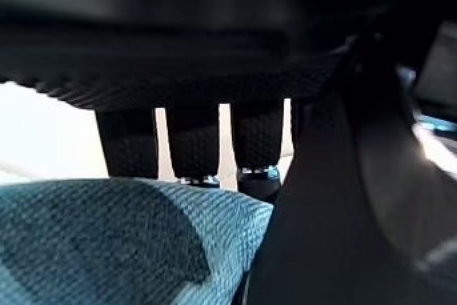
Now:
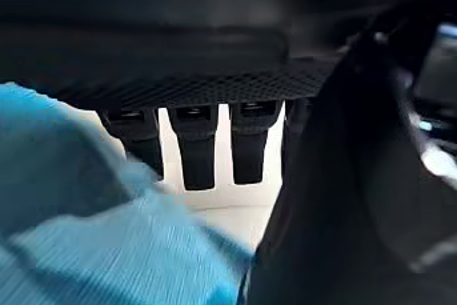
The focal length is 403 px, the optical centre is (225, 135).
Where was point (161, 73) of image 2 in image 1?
on the gripper
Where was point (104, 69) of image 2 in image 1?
on the gripper
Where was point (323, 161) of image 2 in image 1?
on the gripper
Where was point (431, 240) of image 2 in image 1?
on the gripper
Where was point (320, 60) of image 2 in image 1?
on the gripper
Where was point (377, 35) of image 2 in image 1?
on the gripper
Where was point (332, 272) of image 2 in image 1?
on the gripper
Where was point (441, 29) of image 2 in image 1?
on the gripper
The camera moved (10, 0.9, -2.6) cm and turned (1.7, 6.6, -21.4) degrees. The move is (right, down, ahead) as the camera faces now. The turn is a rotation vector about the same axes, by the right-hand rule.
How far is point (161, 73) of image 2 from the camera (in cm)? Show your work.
Match in image 1: it moves with the camera, so can't triangulate
Depth: about 6.7 cm
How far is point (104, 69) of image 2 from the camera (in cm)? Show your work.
Match in image 1: it moves with the camera, so can't triangulate
Depth: about 6.6 cm
